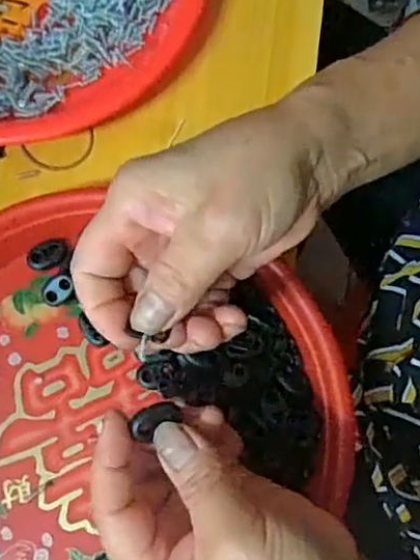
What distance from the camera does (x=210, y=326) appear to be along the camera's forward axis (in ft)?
0.864

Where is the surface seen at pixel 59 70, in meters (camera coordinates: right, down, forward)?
(-0.089, -0.123, 0.374)

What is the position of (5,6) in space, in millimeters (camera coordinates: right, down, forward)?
(-125, -166, 387)

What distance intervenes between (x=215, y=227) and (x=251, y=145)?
3.3 cm

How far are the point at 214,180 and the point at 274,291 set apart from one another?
11.0 centimetres

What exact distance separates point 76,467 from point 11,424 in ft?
0.133

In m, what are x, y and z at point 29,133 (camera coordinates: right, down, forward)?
(-0.099, -0.080, 0.347)

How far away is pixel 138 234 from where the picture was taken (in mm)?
254

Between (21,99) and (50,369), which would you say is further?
(21,99)

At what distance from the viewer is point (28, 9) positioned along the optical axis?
38.7cm

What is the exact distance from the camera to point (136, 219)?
24.9 cm

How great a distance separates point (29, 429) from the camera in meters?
0.321

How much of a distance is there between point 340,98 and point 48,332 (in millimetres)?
188

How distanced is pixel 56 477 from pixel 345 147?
211 millimetres

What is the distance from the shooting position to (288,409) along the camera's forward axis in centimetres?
31.2

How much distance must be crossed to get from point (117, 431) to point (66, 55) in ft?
0.775

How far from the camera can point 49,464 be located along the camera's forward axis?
318 mm

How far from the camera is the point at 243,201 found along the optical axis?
23.0 centimetres

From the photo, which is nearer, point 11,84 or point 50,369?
point 50,369

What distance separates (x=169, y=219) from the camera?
247 millimetres
